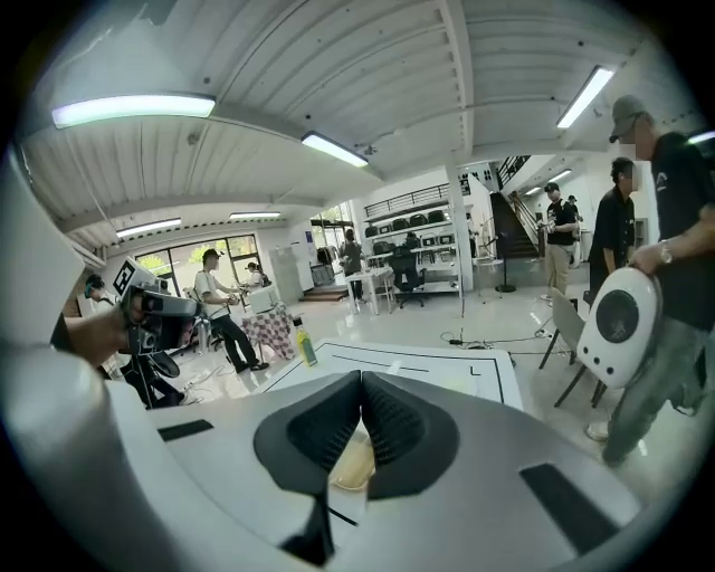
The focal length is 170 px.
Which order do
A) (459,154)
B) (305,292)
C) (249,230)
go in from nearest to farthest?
(459,154) < (249,230) < (305,292)

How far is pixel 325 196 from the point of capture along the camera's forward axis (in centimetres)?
436.5

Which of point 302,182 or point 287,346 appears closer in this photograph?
point 287,346

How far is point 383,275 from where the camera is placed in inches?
127.12

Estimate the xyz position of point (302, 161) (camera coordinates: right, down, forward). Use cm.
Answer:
(-100.7, -221.0, 244.8)

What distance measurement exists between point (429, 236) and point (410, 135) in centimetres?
193.1

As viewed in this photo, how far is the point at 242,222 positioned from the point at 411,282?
5.089 metres

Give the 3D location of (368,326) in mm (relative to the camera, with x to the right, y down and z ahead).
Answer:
(134, 655, 2852)

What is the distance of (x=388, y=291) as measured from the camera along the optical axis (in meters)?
3.201

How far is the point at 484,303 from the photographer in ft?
8.566

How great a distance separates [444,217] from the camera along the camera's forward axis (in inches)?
117.89

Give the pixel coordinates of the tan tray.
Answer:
[353, 463]

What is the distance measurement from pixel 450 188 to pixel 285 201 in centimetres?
380.7

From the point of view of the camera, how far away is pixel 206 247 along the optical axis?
12.393ft

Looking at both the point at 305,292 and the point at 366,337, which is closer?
the point at 366,337

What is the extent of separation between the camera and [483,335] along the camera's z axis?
71.09 inches

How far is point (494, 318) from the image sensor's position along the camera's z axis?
6.766 feet

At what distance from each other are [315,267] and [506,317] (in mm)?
5393
